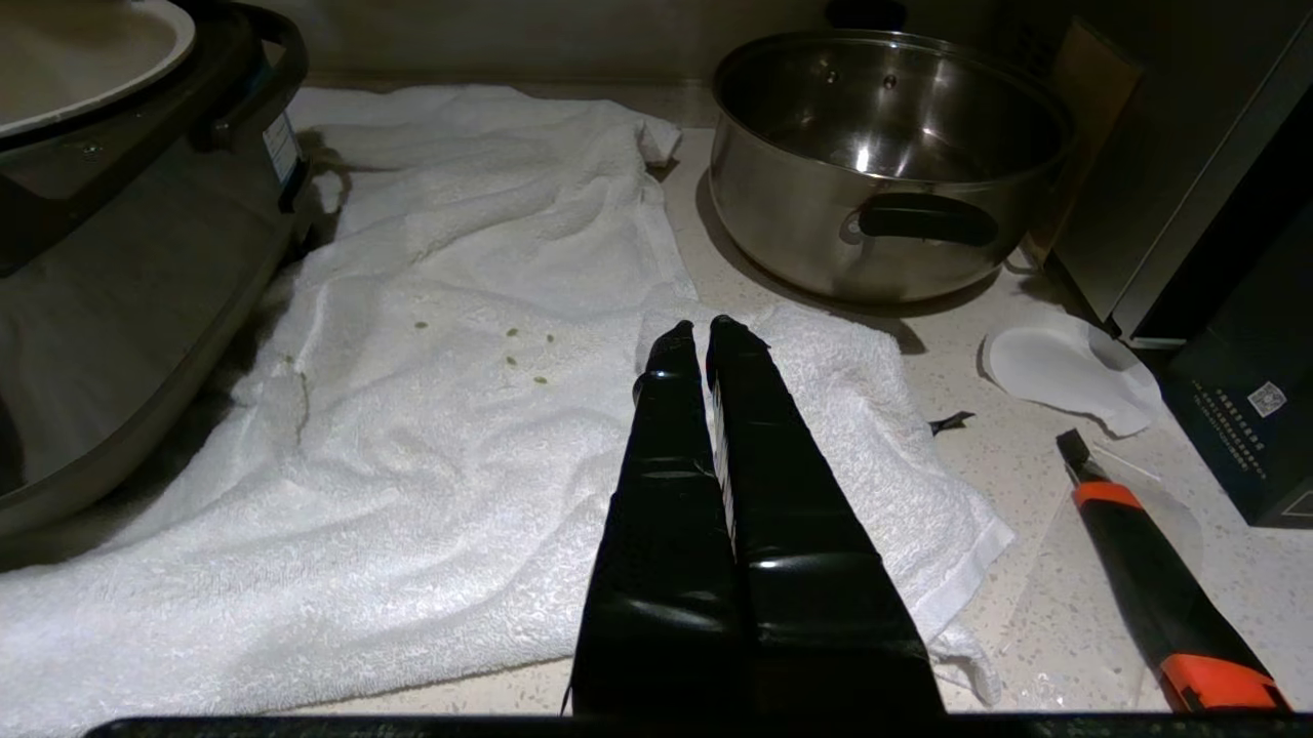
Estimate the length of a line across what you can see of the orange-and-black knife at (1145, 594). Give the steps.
True span ≈ 3.9 cm
Edge pixels: (1122, 612), (1185, 564)
Span in pixels = √((1185 - 1122)² + (612 - 564)²) = 79 px
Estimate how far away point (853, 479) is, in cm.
30.6
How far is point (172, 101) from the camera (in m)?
0.329
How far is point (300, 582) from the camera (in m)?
0.313
